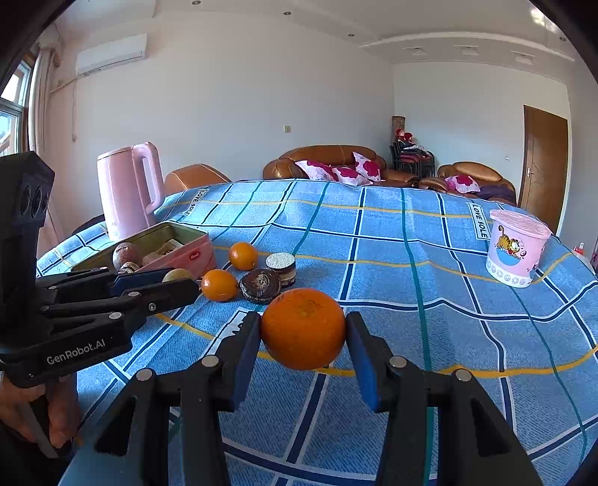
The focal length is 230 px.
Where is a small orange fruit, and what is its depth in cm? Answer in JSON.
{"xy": [219, 286], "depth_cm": 21.8}
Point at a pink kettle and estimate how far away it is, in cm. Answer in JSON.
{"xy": [127, 205], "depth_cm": 40.7}
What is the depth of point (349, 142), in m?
3.225
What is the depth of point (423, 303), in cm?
19.9
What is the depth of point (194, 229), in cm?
29.8
